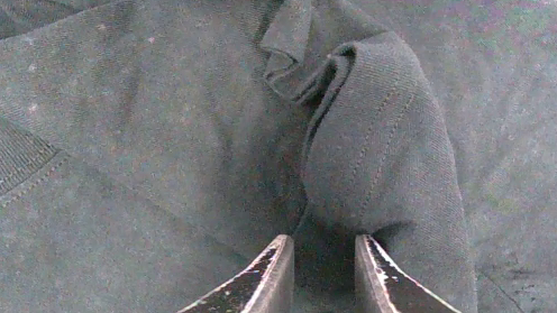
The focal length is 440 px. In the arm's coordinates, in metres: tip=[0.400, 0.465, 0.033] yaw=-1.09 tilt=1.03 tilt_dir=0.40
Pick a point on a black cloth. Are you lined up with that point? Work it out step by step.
Black cloth: pixel (171, 123)
Spot straight below the gripper: (323, 243)
Error right in the image ≈ -0.052 m
Error up in the image ≈ 0.039 m
Image right, in the arm's axes = (cos(yaw), sin(yaw)) = (cos(-1.09), sin(-1.09)) = (0.462, -0.887)
Image up, in the arm's axes = (-sin(yaw), cos(yaw)) = (0.887, 0.462)
Move = error right * image right + error up * image up = -0.052 * (0.462, -0.887) + 0.039 * (0.887, 0.462) = (0.011, 0.064) m
New position = tip + move = (0.400, 0.465) + (0.011, 0.064) = (0.411, 0.529) m
Length of the move = sqrt(0.011^2 + 0.064^2) = 0.065 m
Lined up (within 0.02 m)? 0.065 >= 0.02, so no
